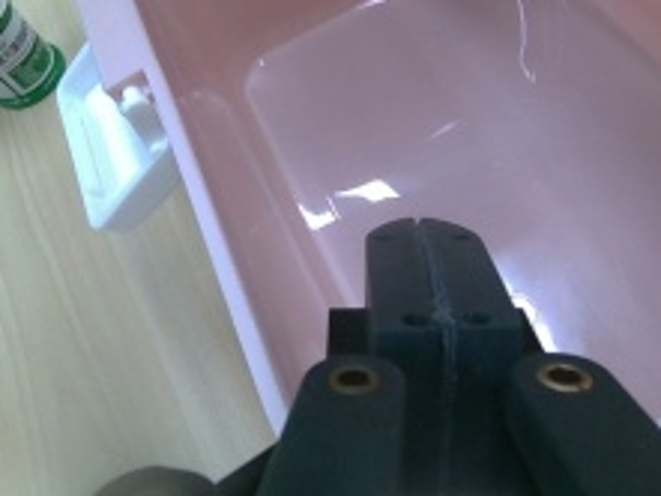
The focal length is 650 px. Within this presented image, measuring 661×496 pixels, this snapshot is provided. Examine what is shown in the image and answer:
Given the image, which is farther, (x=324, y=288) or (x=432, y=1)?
(x=432, y=1)

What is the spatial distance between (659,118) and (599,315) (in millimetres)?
77

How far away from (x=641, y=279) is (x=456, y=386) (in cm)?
14.6

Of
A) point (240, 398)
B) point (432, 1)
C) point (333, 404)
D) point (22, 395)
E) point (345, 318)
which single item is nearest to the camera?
point (333, 404)

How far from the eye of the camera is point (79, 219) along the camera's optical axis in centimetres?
27.4

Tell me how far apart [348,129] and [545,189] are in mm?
79

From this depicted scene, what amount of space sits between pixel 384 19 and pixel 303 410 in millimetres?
237

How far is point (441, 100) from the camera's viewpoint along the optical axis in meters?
0.249

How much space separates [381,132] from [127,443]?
14.4 cm

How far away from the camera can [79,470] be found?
0.225 m

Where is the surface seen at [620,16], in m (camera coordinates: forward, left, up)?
(0.243, -0.112, 0.089)

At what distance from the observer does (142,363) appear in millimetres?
237

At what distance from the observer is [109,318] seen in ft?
0.818

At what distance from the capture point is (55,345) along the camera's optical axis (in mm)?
250

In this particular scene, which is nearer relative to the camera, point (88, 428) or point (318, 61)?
point (88, 428)

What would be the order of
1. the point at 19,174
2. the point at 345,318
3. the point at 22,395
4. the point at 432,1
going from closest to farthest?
the point at 345,318 → the point at 22,395 → the point at 432,1 → the point at 19,174

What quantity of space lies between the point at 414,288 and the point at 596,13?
205 millimetres

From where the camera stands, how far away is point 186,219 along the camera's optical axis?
0.260 m

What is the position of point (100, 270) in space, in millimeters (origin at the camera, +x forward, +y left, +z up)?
(260, 90, -9)

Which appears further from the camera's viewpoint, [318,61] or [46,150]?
[46,150]

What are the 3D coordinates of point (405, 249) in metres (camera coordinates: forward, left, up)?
(0.109, -0.013, 0.000)

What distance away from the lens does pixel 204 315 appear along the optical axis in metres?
0.239

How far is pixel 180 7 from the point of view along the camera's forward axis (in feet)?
0.791
